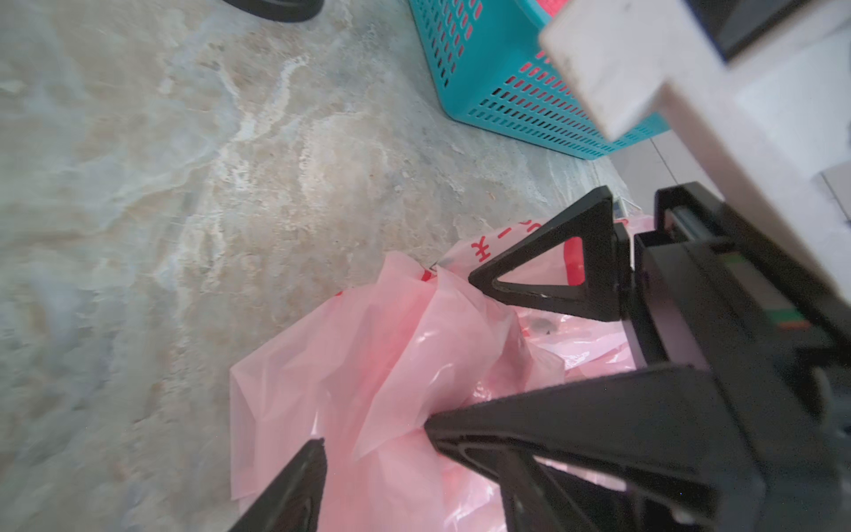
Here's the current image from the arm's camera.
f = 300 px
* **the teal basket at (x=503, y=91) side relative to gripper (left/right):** Right.
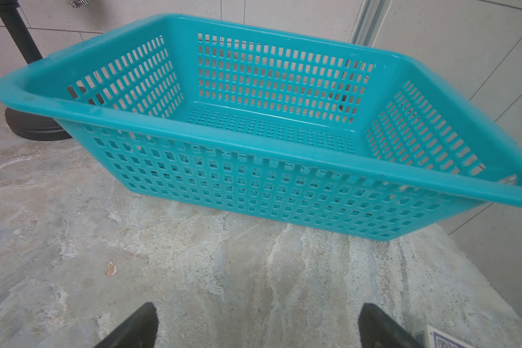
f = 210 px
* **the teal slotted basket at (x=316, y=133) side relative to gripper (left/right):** Right.
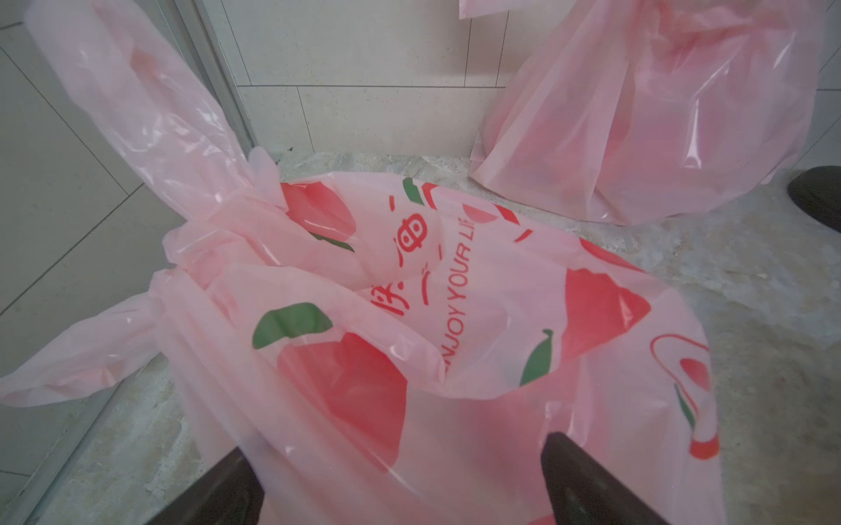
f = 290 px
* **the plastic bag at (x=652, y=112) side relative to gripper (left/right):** Right.
